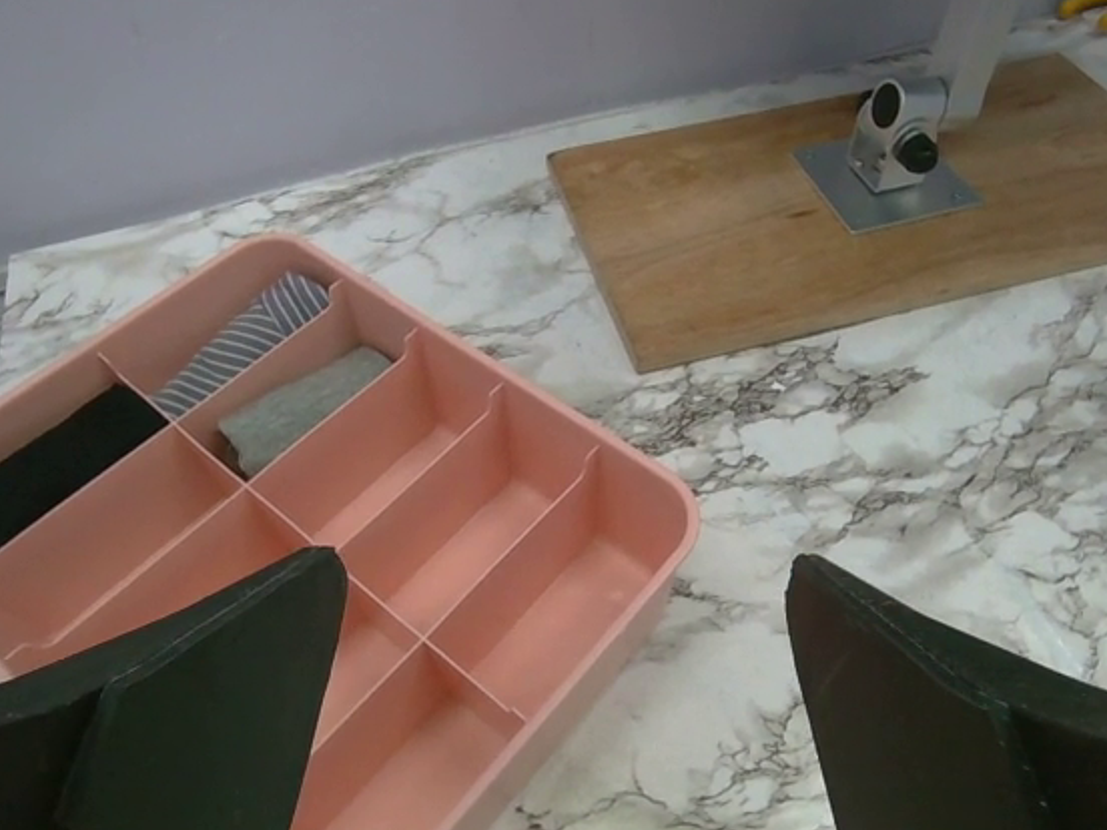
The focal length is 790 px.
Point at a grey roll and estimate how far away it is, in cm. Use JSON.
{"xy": [303, 403], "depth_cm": 41.0}
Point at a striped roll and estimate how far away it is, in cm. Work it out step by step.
Location: (241, 343)
Edges: (159, 409), (317, 283)
Apparent size = √((317 − 159)² + (409 − 283)²) = 202 px
Real size ≈ 10.6 cm
Depth = focal length × real size ÷ apparent size = 790 × 10.6 ÷ 202 = 41.5 cm
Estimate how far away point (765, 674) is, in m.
0.373
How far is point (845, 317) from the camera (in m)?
0.491
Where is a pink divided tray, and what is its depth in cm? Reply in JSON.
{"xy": [638, 508], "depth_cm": 36.5}
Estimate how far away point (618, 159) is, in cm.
58.3
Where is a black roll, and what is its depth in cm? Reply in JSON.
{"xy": [47, 468], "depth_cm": 37.5}
